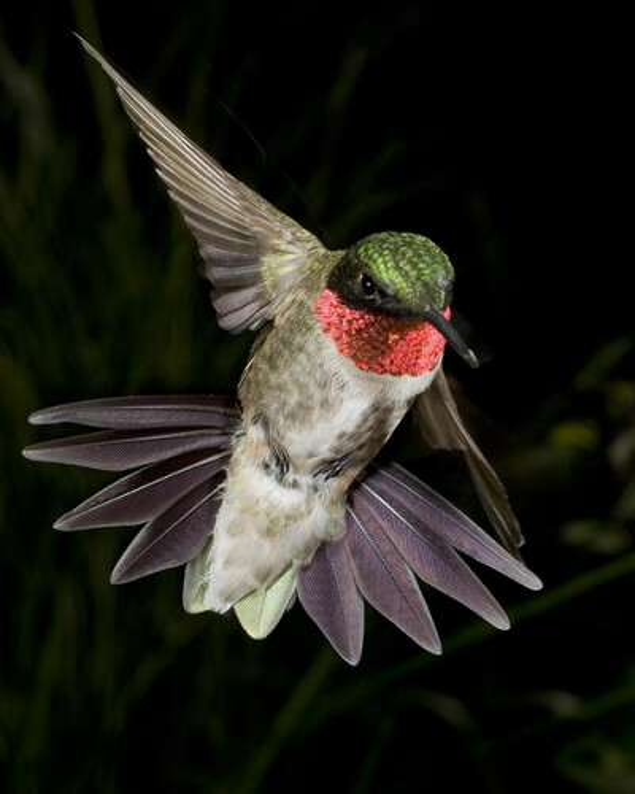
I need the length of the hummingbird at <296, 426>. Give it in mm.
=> ~78 mm
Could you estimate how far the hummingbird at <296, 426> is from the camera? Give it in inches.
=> ~7.5 in
